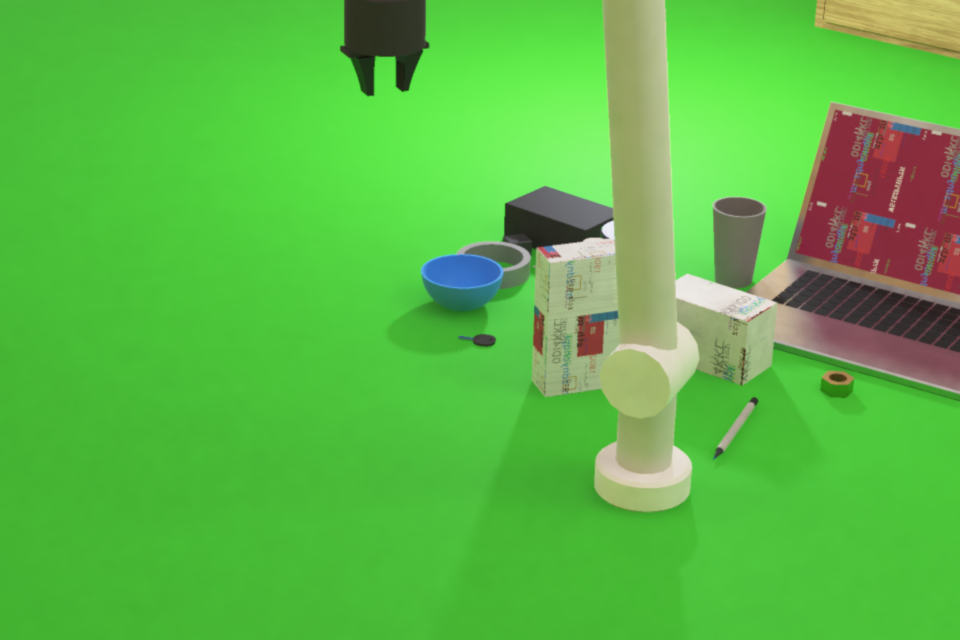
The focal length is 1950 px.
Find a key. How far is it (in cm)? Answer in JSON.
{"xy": [480, 340], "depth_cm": 229.9}
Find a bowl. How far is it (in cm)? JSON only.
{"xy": [462, 281], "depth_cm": 242.1}
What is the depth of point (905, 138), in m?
2.448
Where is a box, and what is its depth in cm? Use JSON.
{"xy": [727, 328], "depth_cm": 220.1}
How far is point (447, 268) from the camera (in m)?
2.418
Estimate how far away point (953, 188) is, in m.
2.414
